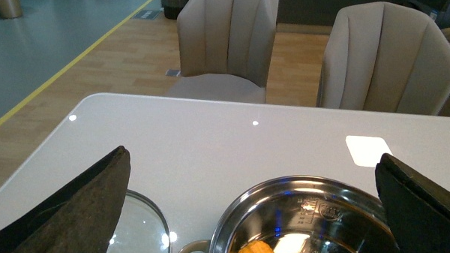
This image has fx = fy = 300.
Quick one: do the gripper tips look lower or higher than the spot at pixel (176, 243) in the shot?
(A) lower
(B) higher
B

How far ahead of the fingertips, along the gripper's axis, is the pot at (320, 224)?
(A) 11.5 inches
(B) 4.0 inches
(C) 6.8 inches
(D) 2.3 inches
C

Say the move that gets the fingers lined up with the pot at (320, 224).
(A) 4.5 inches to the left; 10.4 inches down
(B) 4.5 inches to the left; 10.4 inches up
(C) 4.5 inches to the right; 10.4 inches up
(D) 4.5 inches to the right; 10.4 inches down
D

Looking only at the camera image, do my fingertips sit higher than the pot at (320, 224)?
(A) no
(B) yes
B

